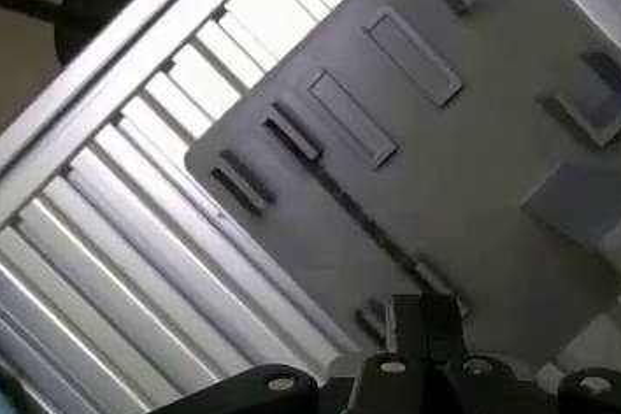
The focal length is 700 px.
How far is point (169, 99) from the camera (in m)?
0.373
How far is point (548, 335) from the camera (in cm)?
37.5
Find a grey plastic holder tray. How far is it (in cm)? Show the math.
Location: (455, 137)
Endpoints: (322, 23), (598, 313)
Size in pixels = √((598 − 322)² + (313 − 23)²) = 400 px
Real size ≈ 21.5 cm
Distance from the camera = focal length × real size ÷ size in pixels = 700 × 21.5 ÷ 400 = 37.6 cm
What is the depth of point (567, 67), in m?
0.366
